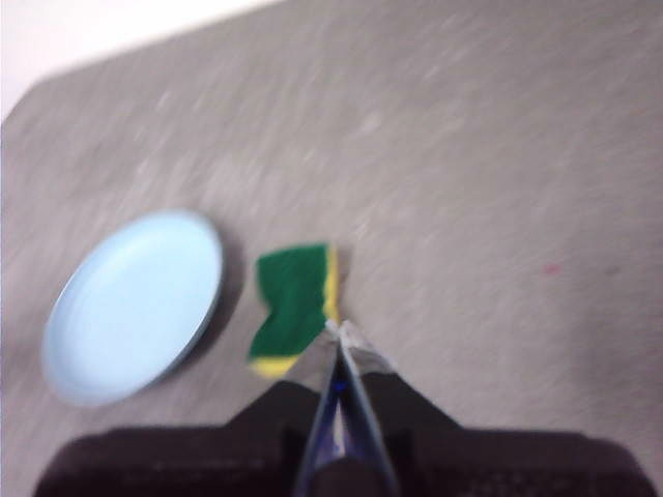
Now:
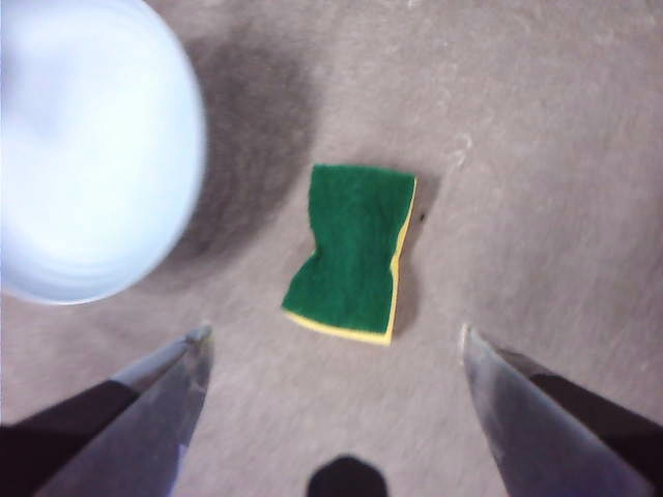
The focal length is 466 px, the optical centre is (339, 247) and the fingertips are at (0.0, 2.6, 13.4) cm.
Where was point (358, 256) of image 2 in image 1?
[296, 306]
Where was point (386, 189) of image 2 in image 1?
[309, 257]
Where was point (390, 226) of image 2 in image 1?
[317, 280]
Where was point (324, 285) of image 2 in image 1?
[276, 332]
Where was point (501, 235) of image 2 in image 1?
[401, 271]
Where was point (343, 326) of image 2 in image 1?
[293, 353]
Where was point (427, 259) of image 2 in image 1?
[355, 301]
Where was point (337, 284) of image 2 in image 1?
[285, 328]
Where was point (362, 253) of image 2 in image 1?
[298, 303]
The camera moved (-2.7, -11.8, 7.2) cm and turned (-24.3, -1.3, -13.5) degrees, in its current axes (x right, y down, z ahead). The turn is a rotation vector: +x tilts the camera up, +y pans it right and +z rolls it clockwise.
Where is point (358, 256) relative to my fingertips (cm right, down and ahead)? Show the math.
In image 1: (296, 306)
Lens distortion: small
With the camera's turn undone = (296, 306) rotated by (24.3, 1.3, 13.5) degrees = (316, 95)
Shift in y = 95 - 256 = -161 px
Pixels from centre = 95 - 247 = -152 px
Depth = (focal length * move down - pixels from centre * move ahead) / shift = (466 * (-11.8) - (-152) * 7.2) / (-161) = (-5498.8 - (-1094.4)) / (-161) = -4404.4 / (-161) = 27.4 cm
Right of the camera = (x - centre x) * depth / focal length = (358 - 339) * 27.4 / 466 = 1.1 cm
Down from the camera = (y - centre y) * depth / focal length = (256 - 247) * 27.4 / 466 = 0.5 cm
Offset = (right, down, depth) - fingertips = (1.1, 0.5, 27.4) - (0.0, 2.6, 13.4) = (1.1, -2.1, 14.0) cm
Is that point where the fingertips would close? no
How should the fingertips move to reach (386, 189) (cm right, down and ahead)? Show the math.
In image 1: (309, 257)
Lens distortion: small
With the camera's turn undone = (309, 257) rotated by (24.3, 1.3, 13.5) degrees = (341, 44)
Shift in y = 44 - 189 = -145 px
Pixels from centre = 44 - 247 = -203 px
Depth = (focal length * move down - pixels from centre * move ahead) / shift = (466 * (-11.8) - (-203) * 7.2) / (-145) = (-5498.8 - (-1461.6)) / (-145) = -4037.2 / (-145) = 27.8 cm
Right of the camera = (x - centre x) * depth / focal length = (386 - 339) * 27.8 / 466 = 2.8 cm
Down from the camera = (y - centre y) * depth / focal length = (189 - 247) * 27.8 / 466 = -3.5 cm
Offset = (right, down, depth) - fingertips = (2.8, -3.5, 27.8) - (0.0, 2.6, 13.4) = (2.8, -6.1, 14.4) cm
Is that point where the fingertips would close? no
